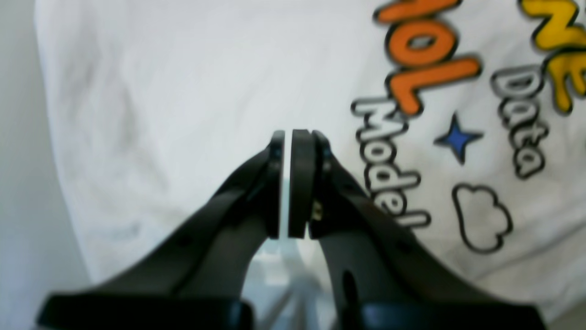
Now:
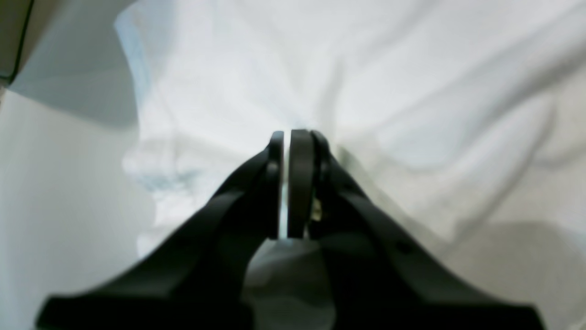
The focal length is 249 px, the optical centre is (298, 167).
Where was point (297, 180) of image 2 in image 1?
moved
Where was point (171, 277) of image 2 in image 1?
on the gripper
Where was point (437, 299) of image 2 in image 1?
on the gripper
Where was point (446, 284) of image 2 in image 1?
on the gripper
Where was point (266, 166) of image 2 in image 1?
on the gripper
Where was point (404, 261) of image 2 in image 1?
on the gripper
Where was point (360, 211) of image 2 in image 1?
on the gripper
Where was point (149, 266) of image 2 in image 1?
on the gripper
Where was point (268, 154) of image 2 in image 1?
on the gripper
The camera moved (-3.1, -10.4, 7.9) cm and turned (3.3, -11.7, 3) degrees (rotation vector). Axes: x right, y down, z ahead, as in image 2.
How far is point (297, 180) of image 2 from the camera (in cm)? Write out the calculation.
Match in image 1: it moved, so can't triangulate
Depth ≈ 9.4 cm
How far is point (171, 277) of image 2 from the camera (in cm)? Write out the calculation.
Match in image 1: it moves with the camera, so can't triangulate
Depth ≈ 5.2 cm
